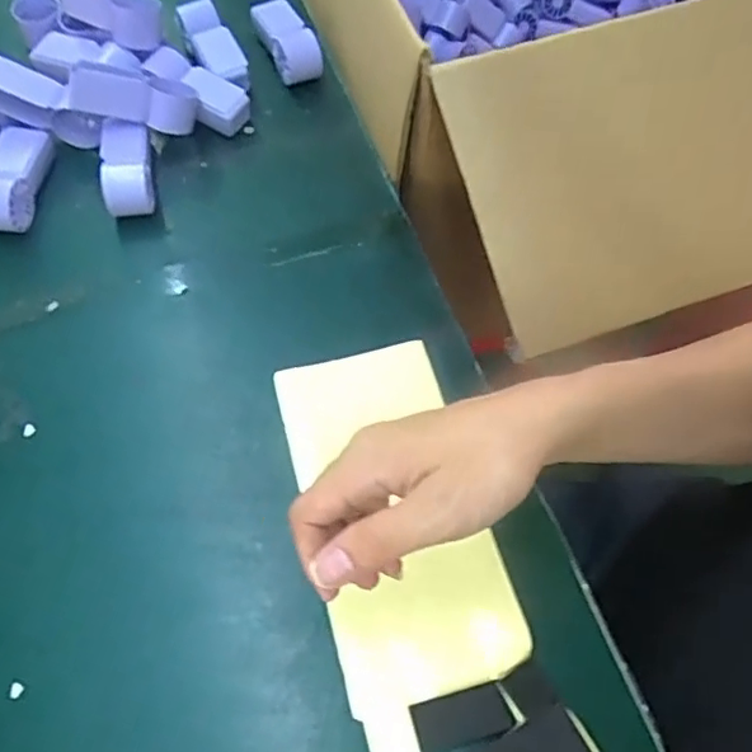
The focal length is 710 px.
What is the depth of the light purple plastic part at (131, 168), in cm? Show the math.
Edge pixels: (122, 120), (129, 217)
Real size ~ 7.5 cm
Size in pixels = sqrt((129 - 122)**2 + (217 - 120)**2) = 97 px
Depth = focal length * real size / size in pixels = 710 * 7.5 / 97 = 54.9 cm
